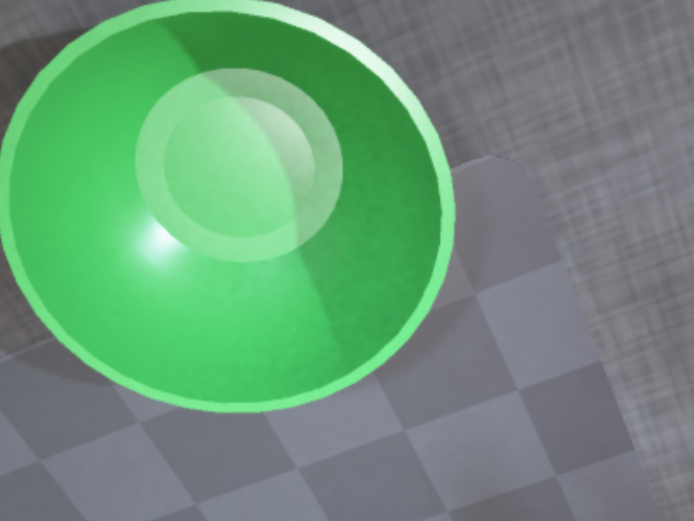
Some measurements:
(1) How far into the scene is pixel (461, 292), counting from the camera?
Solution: 261 mm
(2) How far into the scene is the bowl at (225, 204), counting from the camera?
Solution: 242 mm
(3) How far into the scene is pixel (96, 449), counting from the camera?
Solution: 286 mm
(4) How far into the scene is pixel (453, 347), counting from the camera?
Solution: 270 mm
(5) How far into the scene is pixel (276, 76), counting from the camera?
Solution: 225 mm
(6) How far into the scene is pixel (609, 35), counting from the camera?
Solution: 227 mm
